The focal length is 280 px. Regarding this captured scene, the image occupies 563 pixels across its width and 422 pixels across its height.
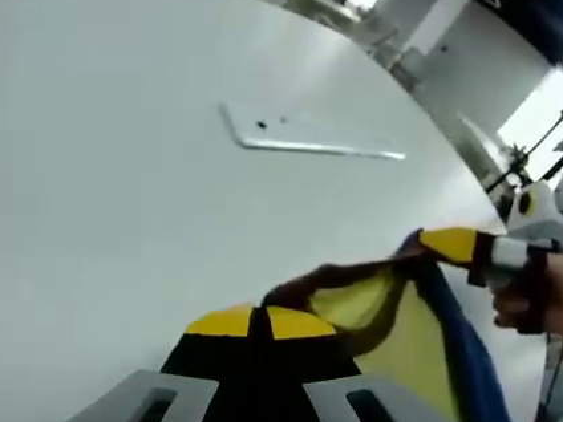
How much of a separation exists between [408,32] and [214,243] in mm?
4290

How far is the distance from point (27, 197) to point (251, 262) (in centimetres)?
13.6

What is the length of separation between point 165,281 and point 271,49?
1.293 feet

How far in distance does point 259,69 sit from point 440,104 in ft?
16.168

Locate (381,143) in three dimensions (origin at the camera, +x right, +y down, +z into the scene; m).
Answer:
(0.143, -0.092, 0.374)

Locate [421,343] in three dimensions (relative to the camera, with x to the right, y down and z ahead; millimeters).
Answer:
(112, 106, 185)

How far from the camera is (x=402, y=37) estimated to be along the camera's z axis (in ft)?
10.431

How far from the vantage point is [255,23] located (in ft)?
1.491

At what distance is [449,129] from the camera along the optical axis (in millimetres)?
4027

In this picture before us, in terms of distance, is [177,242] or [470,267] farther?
[470,267]

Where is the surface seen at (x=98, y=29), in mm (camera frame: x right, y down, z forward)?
(-199, -197, 213)

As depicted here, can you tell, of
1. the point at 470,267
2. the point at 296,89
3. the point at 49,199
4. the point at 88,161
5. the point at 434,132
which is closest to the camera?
the point at 49,199

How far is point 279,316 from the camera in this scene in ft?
0.318

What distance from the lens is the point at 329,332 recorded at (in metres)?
0.084

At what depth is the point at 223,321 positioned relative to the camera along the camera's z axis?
0.094m

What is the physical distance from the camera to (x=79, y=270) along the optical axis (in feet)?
0.350

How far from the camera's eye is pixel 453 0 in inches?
104.28

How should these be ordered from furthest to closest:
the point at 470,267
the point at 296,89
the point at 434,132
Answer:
the point at 434,132 → the point at 296,89 → the point at 470,267

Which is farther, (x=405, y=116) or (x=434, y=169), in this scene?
(x=405, y=116)

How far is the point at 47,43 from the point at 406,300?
401 millimetres

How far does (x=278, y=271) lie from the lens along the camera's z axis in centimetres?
16.9

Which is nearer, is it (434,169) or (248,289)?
(248,289)

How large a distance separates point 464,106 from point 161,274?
16.625 feet
